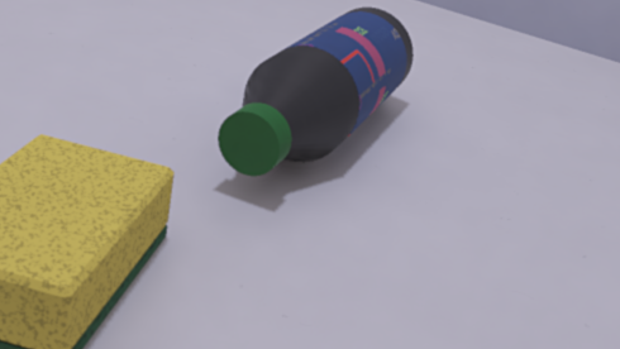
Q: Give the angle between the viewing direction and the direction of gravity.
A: 63 deg
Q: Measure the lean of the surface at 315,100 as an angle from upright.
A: 39 deg
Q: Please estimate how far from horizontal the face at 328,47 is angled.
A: 7 deg
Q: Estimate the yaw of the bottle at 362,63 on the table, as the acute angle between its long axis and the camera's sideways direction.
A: 68 deg
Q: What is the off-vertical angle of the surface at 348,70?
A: 49 deg
